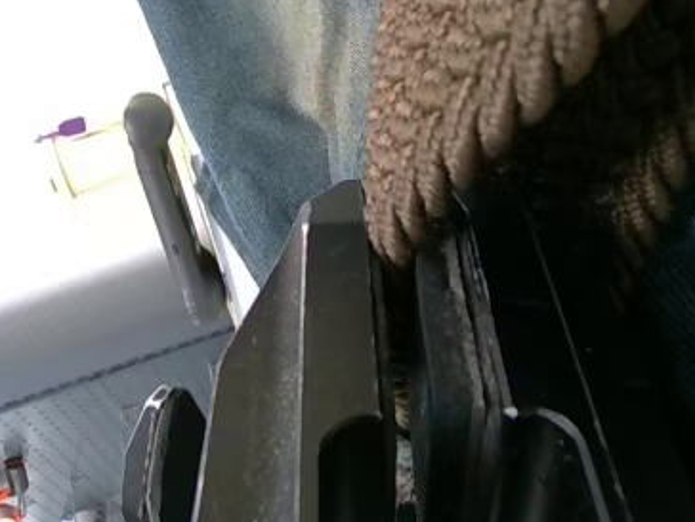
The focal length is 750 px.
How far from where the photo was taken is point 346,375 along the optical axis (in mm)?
62

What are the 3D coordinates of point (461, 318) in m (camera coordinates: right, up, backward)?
(0.010, -0.005, -0.066)

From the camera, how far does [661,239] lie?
0.244ft

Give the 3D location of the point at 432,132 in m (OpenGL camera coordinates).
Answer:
(0.007, 0.012, -0.066)

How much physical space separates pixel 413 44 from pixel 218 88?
0.201 metres

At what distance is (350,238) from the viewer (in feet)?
0.237

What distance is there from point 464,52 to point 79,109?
2.761ft

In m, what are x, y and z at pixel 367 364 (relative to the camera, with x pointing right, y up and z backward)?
(0.001, -0.008, -0.062)

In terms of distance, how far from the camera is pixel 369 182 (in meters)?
0.075

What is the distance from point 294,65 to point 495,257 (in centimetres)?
16.4

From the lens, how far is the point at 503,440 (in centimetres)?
5.9

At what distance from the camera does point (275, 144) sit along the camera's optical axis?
0.240 meters

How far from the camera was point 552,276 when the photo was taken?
69 mm

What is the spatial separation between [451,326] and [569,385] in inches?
0.43

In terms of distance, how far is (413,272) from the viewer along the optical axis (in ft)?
0.237

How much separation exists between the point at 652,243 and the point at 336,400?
0.037 m

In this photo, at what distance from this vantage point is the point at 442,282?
0.225ft

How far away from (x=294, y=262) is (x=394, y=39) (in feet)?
0.078
